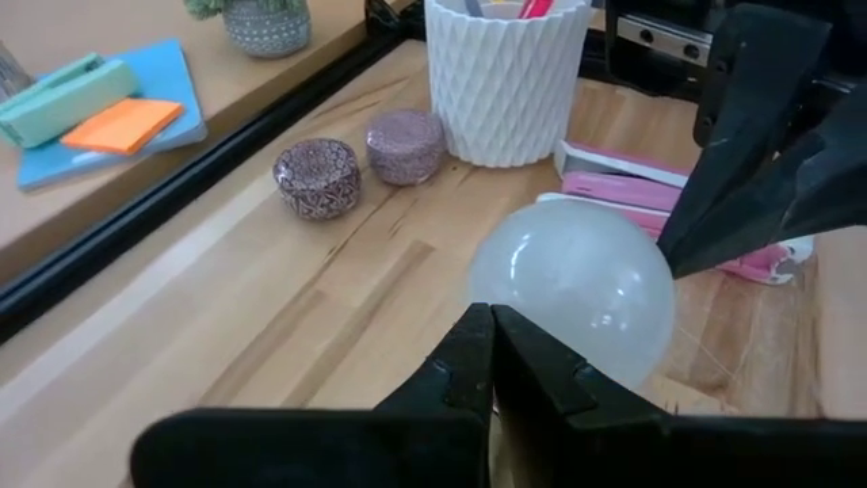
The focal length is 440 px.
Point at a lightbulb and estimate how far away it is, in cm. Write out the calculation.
Pixel: (571, 265)
Edge pixels: (495, 229), (672, 328)
Apparent size = √((672 − 495)² + (328 − 229)²) = 203 px
Real size ≈ 5.6 cm
Depth = focal length × real size / apparent size = 440 × 5.6 / 203 = 12.1 cm
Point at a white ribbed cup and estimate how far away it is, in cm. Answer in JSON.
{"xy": [504, 60], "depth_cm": 29.4}
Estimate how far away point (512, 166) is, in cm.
37.2
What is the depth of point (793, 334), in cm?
26.1
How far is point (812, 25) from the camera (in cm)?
12.3
